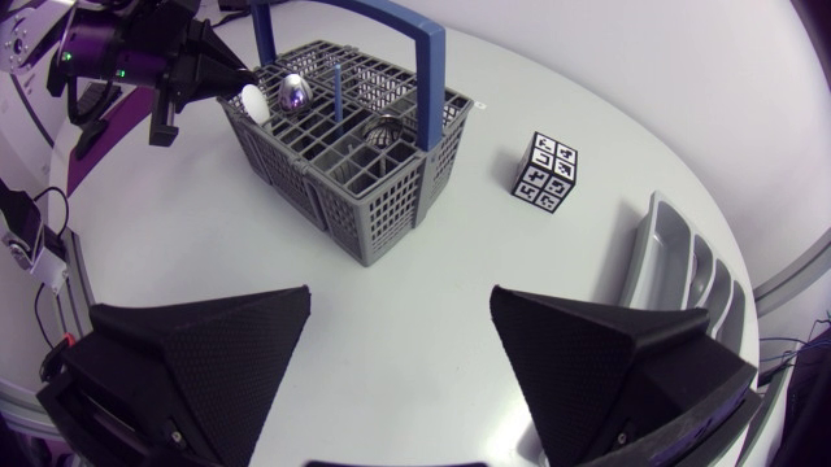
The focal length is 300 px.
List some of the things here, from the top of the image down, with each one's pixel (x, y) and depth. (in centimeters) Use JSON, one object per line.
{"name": "silver spoon", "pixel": [295, 94], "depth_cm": 21.0}
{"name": "silver spoon", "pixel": [384, 130], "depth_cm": 21.4}
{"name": "black and white cube", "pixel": [547, 173], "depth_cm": 28.9}

